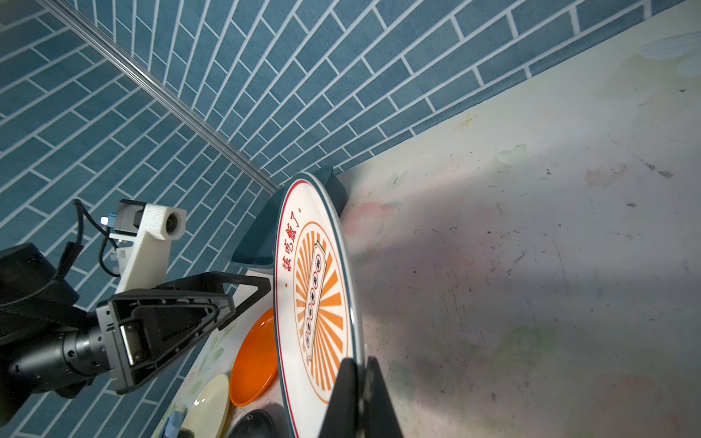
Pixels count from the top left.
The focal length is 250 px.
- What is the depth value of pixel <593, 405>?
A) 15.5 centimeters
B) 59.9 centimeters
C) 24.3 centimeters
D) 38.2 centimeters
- A) 15.5 centimeters
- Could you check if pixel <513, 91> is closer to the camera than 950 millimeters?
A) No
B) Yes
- B) Yes
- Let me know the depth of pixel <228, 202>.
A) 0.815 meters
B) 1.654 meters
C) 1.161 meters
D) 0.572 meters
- A) 0.815 meters
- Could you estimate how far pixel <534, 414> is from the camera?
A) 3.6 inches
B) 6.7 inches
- B) 6.7 inches
